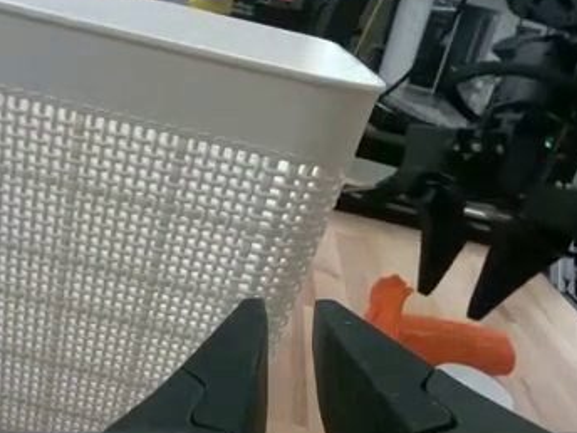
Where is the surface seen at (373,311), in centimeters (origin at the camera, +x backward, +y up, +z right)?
(-45.0, -7.8, 6.8)

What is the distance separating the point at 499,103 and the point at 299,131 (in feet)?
0.956

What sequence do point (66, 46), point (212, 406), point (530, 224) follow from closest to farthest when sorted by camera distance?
1. point (212, 406)
2. point (66, 46)
3. point (530, 224)

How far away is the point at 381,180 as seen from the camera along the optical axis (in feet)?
3.002

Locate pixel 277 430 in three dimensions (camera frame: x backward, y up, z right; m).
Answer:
(-0.350, -0.139, -0.008)

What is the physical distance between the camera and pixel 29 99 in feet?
0.439

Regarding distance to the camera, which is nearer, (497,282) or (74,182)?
(74,182)

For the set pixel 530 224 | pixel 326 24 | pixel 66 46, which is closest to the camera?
pixel 66 46

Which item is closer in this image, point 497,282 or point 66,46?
point 66,46

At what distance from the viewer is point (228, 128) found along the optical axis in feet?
0.454

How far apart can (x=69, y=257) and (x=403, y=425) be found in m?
0.121

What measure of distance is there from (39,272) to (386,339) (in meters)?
0.114

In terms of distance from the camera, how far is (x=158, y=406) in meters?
0.063

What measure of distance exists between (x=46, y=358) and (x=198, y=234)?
0.071m

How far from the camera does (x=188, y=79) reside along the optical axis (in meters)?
0.132

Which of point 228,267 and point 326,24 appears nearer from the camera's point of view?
point 228,267

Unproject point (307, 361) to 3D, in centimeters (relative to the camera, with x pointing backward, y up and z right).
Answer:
(-43.0, -11.5, 1.4)

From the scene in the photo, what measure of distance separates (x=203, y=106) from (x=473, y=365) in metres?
0.382

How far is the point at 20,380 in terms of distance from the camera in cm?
17.6

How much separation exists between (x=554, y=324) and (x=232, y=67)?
65.8 cm

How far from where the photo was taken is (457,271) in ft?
2.507

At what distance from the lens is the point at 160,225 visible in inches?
5.89

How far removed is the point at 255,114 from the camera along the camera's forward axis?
0.449ft
